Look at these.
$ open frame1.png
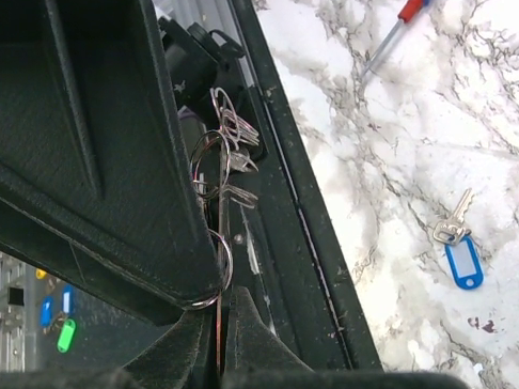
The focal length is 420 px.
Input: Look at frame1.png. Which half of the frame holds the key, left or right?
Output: right
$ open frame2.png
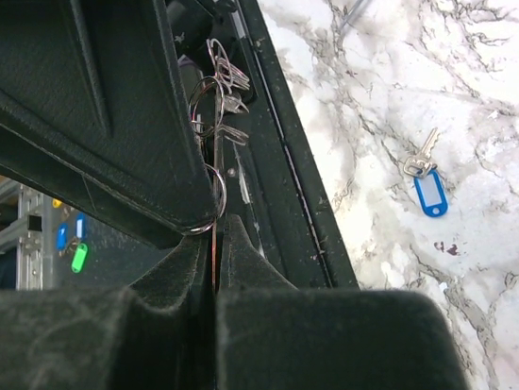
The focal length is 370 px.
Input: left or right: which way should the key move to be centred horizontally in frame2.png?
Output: left
